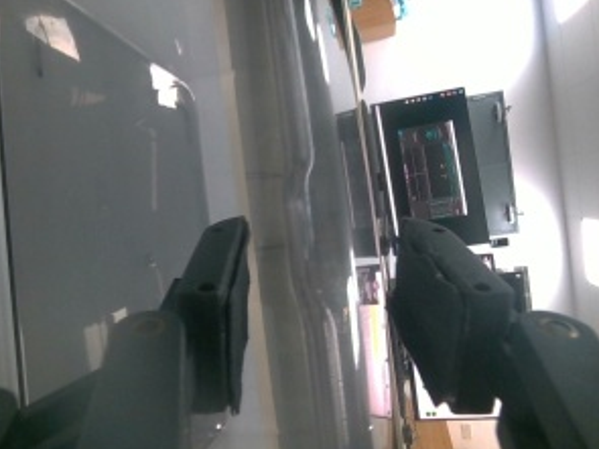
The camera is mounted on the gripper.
Operator: The surface at column 68, row 171 or the surface at column 528, row 169, farther from camera? Tell me briefly.
Robot: It's the surface at column 528, row 169.
Operator: I'd like to know which is nearer the camera: the surface at column 441, row 374 or the surface at column 254, row 116. Tell me briefly.
Robot: It's the surface at column 441, row 374.
Operator: Tell me the distance from the camera to the surface at column 49, row 216. Tell me briefly.
Robot: Close to 6.2 inches.
Operator: Tell me the distance from the viewpoint to the surface at column 224, row 232. Tell me briefly.
Robot: The depth is 3.7 inches.
Operator: What's the as-the-crow-flies distance from the surface at column 254, row 116 to the surface at column 68, row 171? Tell me briefly.
Robot: Just about 4.2 inches.
Operator: What's the camera's distance to the surface at column 492, row 37? Tell me briefly.
Robot: Depth: 152.9 inches.
